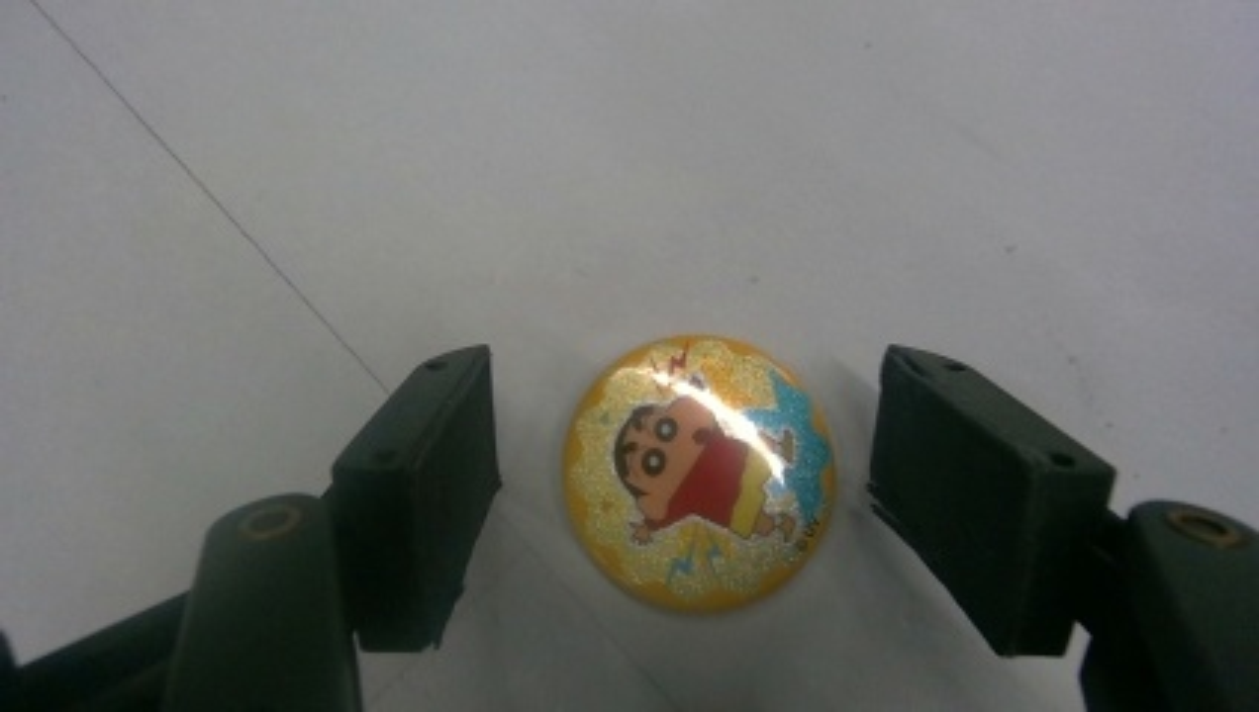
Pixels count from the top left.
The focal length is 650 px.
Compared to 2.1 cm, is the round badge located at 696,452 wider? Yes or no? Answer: yes
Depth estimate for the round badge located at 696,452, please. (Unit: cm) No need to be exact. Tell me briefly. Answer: Looks like 10 cm.
